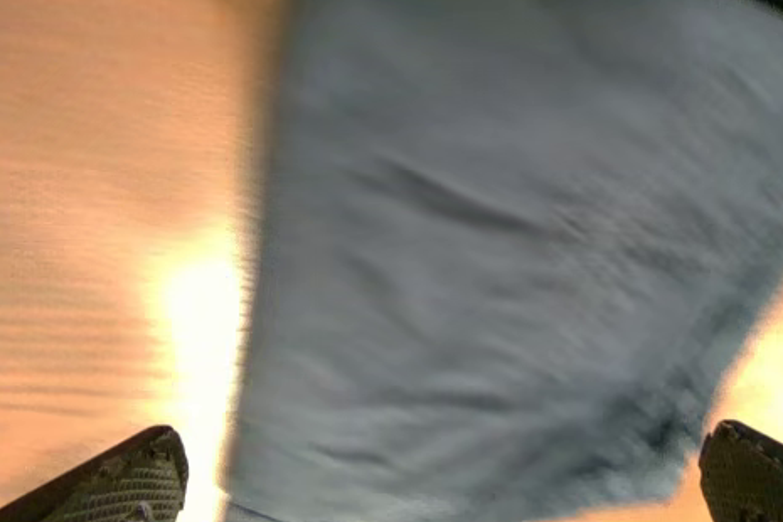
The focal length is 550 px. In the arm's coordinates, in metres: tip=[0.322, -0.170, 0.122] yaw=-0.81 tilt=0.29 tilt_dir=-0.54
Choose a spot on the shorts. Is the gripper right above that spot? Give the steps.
Shorts: pixel (543, 243)
Where the gripper would land: (346, 220)
Offset right in the image: about 0.085 m
Offset up in the image: about -0.016 m
Image right, in the arm's axes = (cos(yaw), sin(yaw)) = (cos(-0.81), sin(-0.81)) = (0.689, -0.724)
Image up, in the arm's axes = (-sin(yaw), cos(yaw)) = (0.724, 0.689)
Move = offset right * image right + offset up * image up = 0.085 * (0.689, -0.724) + (-0.016) * (0.724, 0.689) = (0.047, -0.073) m
Goal = tip + move = (0.322, -0.170) + (0.047, -0.073) = (0.369, -0.243) m
Length of the move = sqrt(0.047^2 + (-0.073)^2) = 0.087 m
Lined up (within 0.02 m)? 0.087 >= 0.02, so no
